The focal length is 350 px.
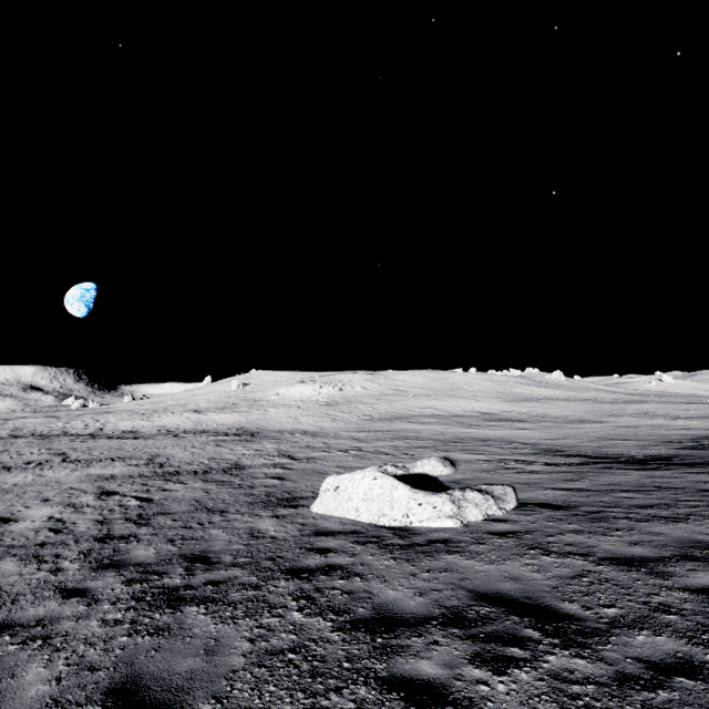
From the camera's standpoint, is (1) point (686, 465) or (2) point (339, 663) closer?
(2) point (339, 663)

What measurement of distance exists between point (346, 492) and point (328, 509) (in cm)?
70

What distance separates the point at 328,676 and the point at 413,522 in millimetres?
5183

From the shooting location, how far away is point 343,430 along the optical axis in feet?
111

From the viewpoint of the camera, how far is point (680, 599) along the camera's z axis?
4293mm

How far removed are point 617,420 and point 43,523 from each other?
43.7 m

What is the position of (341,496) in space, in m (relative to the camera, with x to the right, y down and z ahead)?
(-0.35, 3.91, 9.73)

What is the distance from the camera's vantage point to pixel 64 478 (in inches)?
640

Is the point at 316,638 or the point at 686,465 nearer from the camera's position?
the point at 316,638

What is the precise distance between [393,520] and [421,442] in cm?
1692

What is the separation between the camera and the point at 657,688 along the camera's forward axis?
9.77 ft

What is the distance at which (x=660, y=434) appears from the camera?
25484 mm

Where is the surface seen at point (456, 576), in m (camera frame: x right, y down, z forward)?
(1.56, 3.38, 5.39)

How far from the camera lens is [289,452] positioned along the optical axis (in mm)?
21891

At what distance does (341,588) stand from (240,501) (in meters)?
7.59

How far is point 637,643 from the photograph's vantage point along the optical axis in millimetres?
3570

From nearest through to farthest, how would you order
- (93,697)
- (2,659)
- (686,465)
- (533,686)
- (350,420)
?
(533,686)
(93,697)
(2,659)
(686,465)
(350,420)

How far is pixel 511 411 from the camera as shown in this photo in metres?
43.5

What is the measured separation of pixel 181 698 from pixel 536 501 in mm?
9331

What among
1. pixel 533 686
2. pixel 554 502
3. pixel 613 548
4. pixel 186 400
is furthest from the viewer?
pixel 186 400

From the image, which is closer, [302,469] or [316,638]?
[316,638]

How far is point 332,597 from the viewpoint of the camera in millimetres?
5016

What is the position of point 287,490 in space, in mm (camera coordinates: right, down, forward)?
(-2468, 4997, 13055)
